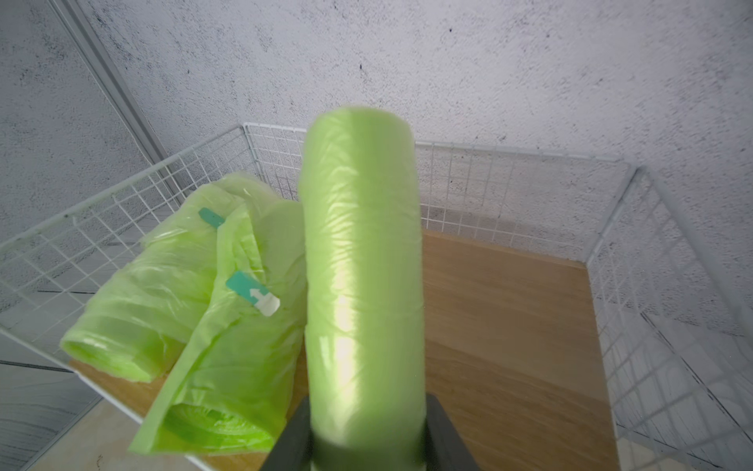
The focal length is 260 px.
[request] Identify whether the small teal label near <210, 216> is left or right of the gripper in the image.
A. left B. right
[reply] A.
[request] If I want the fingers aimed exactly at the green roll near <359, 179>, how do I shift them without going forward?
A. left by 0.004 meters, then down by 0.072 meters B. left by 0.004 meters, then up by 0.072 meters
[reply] B.
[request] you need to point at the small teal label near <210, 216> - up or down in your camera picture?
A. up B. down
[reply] A.
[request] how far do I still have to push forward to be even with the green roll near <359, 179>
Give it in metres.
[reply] 0.010 meters
